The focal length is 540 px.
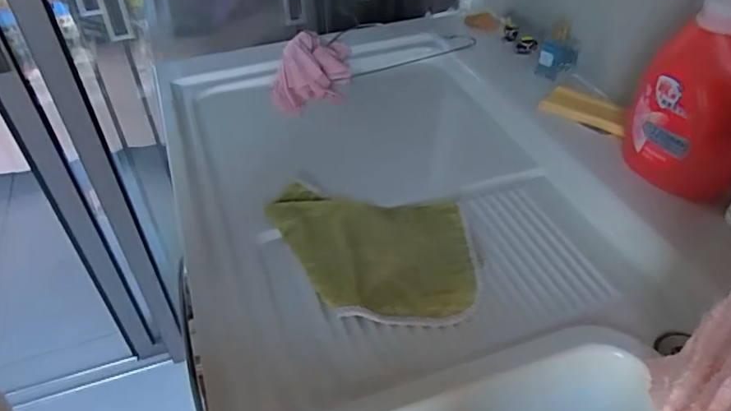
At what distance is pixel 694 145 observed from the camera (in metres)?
0.615

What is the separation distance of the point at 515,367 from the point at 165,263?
3.477 feet

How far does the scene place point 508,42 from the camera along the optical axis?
930mm

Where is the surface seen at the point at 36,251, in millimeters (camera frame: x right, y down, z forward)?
(-1107, 156, 1814)

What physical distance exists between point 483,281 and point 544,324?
0.075 meters

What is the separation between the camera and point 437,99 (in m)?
0.977

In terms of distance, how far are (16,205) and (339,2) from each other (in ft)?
4.851

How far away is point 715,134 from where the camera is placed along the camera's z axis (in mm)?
600

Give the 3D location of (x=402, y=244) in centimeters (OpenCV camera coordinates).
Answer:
(4.3, 4.5, 62.5)

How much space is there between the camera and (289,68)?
86.7 cm

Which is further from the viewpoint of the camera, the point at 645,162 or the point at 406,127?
the point at 406,127

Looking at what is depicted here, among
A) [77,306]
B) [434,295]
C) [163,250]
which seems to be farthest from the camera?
[77,306]

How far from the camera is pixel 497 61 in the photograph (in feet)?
3.018

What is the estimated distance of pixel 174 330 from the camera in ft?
4.758

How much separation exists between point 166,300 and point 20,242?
789mm

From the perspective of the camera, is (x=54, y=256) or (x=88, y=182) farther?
(x=54, y=256)

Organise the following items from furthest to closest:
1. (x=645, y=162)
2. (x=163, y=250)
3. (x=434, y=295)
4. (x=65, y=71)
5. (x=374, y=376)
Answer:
(x=163, y=250) → (x=65, y=71) → (x=645, y=162) → (x=434, y=295) → (x=374, y=376)

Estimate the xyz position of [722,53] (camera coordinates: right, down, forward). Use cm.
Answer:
(36.4, -15.6, 54.4)

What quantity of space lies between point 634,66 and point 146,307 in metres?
1.234

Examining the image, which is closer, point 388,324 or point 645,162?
point 388,324

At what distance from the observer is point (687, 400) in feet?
1.379

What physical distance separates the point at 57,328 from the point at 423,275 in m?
1.562

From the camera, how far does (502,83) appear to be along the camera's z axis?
921 mm
